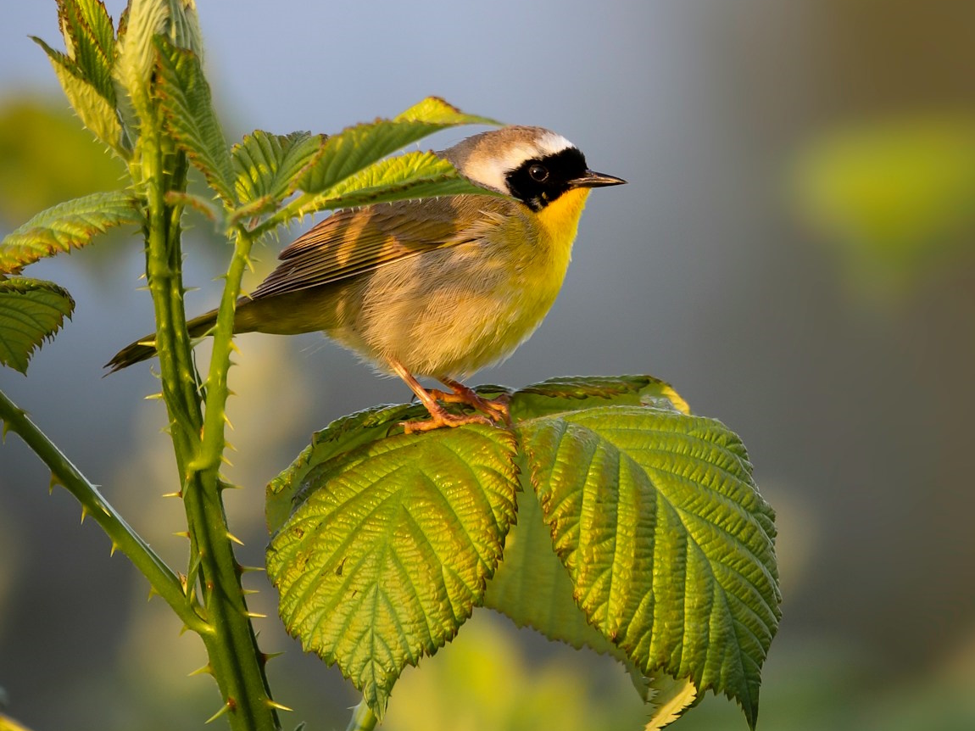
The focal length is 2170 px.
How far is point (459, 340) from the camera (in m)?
0.483
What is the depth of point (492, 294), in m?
0.490
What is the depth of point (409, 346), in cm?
48.4
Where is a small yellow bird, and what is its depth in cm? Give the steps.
Position in the image: (430, 272)
Edge pixels: (113, 370), (621, 180)
Apparent size = √((621 − 113)² + (370 − 180)²) = 542 px
True size ≈ 12.2 cm
Distance from the camera = focal length × true size ÷ apparent size = 2170 × 12.2 ÷ 542 = 48.8 cm
